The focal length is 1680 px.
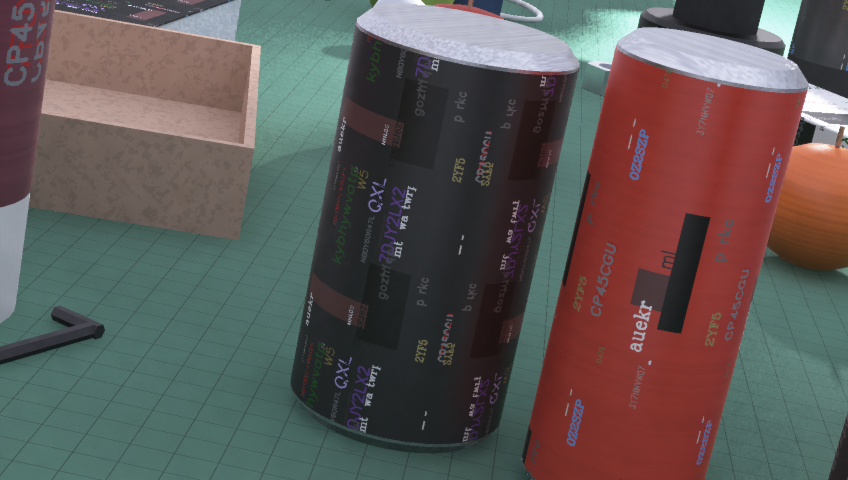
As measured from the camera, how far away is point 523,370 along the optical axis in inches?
22.71

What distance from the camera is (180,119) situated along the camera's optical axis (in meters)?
0.805

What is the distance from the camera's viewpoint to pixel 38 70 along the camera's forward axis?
0.507 meters

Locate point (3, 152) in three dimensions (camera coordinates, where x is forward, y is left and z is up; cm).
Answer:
(50.1, 12.6, 2.6)

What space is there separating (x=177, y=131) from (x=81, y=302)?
0.776 feet

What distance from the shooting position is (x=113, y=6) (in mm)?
890

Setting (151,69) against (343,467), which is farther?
(151,69)

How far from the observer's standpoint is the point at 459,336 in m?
0.480

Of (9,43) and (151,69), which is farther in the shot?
(151,69)

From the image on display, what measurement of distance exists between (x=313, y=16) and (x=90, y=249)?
1.908ft

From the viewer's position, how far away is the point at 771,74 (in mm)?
438

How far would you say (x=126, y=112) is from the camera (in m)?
0.798

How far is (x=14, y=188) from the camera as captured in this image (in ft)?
1.679

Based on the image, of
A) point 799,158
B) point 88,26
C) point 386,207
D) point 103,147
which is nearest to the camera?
point 386,207

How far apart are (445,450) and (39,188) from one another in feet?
0.744

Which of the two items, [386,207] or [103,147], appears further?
[103,147]

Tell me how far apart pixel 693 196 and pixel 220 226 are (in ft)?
0.848

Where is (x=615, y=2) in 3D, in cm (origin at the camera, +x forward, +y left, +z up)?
(155.1, -17.7, 22.0)

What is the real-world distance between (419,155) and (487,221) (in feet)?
0.090

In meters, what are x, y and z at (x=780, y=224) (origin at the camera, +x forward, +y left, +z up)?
(0.758, -0.161, 0.007)

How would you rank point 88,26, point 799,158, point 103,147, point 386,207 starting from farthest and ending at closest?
point 88,26 > point 799,158 > point 103,147 > point 386,207

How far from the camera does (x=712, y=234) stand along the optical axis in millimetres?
444
